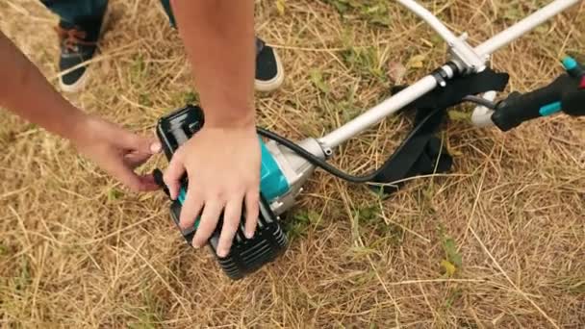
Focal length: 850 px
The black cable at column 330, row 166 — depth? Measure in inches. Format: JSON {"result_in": 54.1}
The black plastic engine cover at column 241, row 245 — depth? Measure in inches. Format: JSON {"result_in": 47.6}
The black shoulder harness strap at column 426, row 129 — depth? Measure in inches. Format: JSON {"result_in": 59.1}
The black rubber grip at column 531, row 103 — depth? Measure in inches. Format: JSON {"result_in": 49.6}
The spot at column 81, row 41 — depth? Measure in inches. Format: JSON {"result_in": 65.7}
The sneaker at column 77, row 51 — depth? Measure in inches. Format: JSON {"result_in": 66.0}
